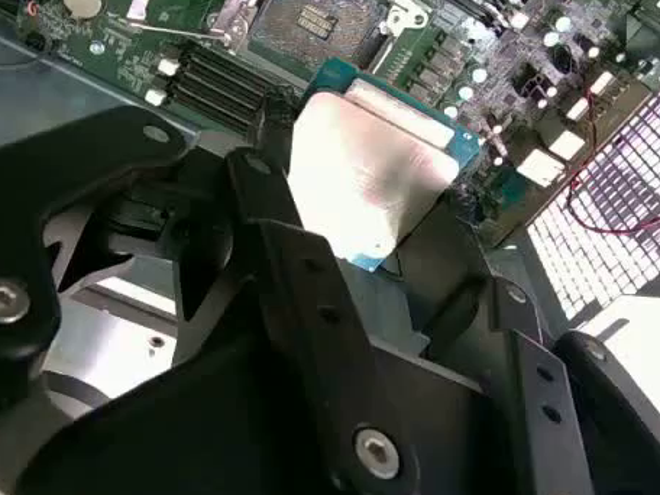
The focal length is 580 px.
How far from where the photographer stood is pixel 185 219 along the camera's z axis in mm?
104

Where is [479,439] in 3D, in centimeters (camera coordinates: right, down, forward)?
(2.1, 2.7, 8.3)

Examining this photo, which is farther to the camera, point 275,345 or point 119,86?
point 119,86

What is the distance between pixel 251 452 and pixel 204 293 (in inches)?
1.83

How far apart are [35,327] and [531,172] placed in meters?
0.309

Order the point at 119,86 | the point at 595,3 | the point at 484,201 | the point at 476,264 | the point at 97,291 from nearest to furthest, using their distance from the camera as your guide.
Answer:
the point at 476,264
the point at 97,291
the point at 595,3
the point at 119,86
the point at 484,201

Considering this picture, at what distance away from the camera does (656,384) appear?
525 millimetres

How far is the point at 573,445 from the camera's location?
0.268 feet

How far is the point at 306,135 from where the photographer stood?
13.8 centimetres

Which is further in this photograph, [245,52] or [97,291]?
[245,52]

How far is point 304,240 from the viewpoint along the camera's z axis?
9.0 centimetres

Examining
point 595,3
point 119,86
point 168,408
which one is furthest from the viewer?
point 119,86

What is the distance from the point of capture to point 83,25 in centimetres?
30.2

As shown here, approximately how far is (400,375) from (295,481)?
27 mm

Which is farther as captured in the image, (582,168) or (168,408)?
(582,168)

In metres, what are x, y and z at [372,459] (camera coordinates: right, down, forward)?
(0.004, 0.022, 0.062)

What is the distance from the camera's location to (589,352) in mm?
112

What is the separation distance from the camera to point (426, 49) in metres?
0.312

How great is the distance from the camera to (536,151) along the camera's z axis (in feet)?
1.051

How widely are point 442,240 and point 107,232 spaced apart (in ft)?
0.263

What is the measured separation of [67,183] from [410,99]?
86 millimetres

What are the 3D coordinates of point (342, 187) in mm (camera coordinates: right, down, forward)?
(3, -16, 148)
